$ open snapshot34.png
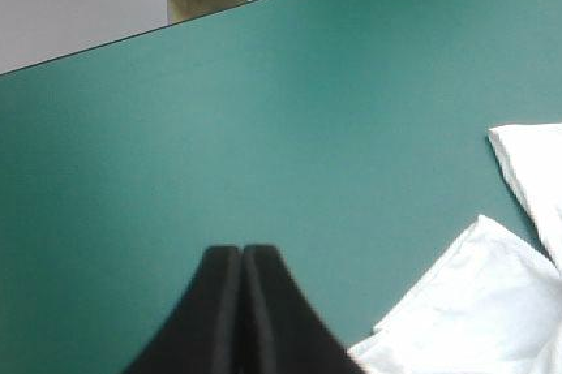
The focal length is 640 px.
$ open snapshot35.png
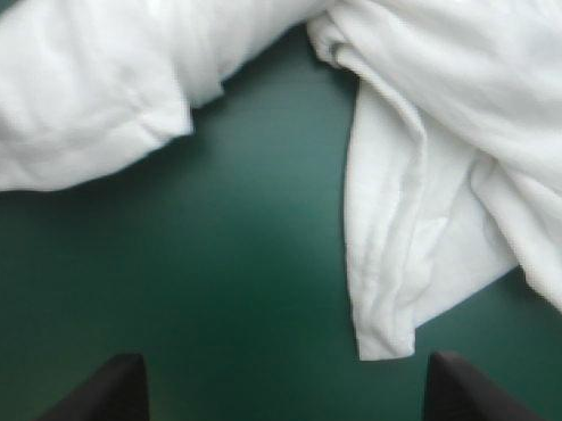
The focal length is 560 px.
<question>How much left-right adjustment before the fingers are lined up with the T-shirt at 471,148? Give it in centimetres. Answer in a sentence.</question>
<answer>The off-center distance of the T-shirt at 471,148 from the gripper centerline is 7.5cm to the right.</answer>
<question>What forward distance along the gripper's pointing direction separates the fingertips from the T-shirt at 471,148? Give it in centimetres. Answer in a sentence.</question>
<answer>The remaining forward travel before the fingers are even with the T-shirt at 471,148 is 12.6cm.</answer>
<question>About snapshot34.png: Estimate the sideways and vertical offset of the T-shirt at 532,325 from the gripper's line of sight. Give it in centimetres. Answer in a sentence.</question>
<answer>The lateral and vertical move bringing the gripper in line with the T-shirt at 532,325 is 19.4cm to the right and 20.6cm down.</answer>
